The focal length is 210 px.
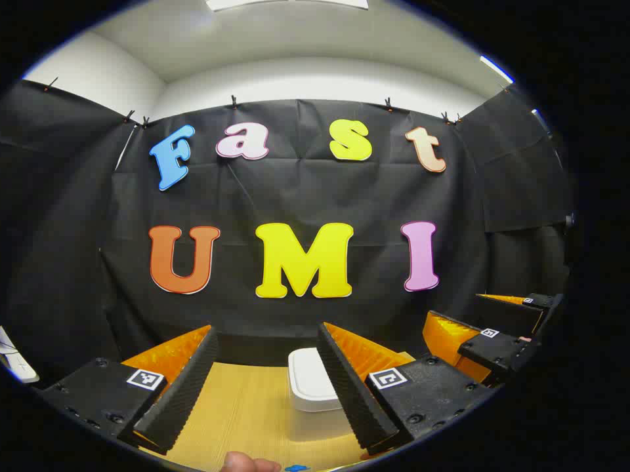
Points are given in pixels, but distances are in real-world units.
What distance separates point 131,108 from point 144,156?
0.52 m

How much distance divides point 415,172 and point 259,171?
65.4 cm

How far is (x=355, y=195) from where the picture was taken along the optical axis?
0.78 meters

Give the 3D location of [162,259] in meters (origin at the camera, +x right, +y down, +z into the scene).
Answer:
(-0.534, 0.095, 0.597)

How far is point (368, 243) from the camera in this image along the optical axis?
0.75 metres

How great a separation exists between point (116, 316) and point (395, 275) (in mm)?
1115

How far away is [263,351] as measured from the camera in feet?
1.93

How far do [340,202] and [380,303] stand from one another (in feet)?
1.46

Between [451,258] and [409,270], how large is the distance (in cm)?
19.2

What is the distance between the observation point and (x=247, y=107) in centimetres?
78.8

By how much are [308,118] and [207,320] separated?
1.00 meters

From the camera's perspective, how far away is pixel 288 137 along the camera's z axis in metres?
0.78

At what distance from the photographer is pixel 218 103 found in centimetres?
86.9

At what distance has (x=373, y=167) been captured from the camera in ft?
2.67

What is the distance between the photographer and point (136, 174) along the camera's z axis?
63.8cm

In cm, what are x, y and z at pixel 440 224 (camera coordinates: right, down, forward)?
(50.9, -5.3, 73.9)

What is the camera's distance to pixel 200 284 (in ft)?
1.98

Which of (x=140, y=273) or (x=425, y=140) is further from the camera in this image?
(x=425, y=140)

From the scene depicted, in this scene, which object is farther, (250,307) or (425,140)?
(425,140)

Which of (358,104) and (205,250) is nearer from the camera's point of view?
(205,250)

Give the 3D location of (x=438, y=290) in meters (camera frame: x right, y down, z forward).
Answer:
(0.491, 0.227, 0.690)
